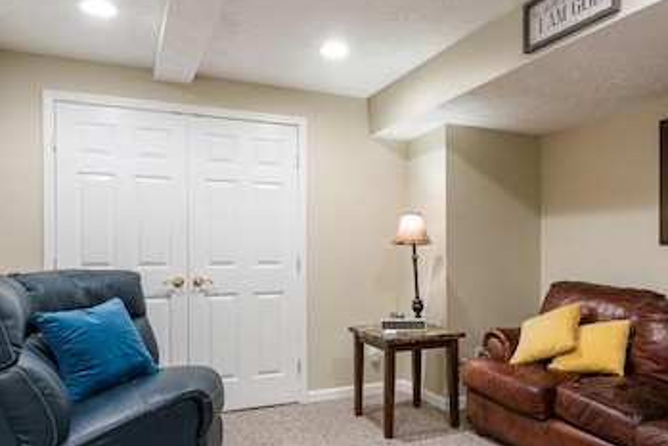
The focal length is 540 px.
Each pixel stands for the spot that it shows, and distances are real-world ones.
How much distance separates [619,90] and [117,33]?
2918 mm

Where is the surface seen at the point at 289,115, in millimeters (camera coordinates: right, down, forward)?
(-315, -814, 4290)

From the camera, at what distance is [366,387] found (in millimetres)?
4334

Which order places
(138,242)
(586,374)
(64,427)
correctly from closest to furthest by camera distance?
1. (64,427)
2. (586,374)
3. (138,242)

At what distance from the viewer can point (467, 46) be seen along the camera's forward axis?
124 inches

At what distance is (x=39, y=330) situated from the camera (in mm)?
2754

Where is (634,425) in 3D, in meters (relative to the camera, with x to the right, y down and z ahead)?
(1.30, 0.88, 2.19)

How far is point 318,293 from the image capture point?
14.1 ft

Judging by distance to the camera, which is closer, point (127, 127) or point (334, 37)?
point (334, 37)

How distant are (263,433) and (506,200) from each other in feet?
7.96

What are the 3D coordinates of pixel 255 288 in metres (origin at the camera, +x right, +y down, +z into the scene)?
(-0.57, 0.49, 4.15)

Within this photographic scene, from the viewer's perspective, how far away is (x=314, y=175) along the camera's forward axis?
4.32 metres

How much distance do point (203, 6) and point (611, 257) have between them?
2.93 metres

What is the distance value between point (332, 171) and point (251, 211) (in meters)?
0.71

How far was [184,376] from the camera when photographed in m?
2.85

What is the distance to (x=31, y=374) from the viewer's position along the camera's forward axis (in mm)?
2192

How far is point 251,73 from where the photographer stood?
3.98m

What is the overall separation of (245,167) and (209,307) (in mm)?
1056

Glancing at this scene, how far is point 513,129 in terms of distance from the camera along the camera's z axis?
406cm

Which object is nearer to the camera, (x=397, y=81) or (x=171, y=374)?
(x=171, y=374)

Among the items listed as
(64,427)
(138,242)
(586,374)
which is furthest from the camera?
(138,242)

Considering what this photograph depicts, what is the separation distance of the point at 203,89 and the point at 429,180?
1786 mm
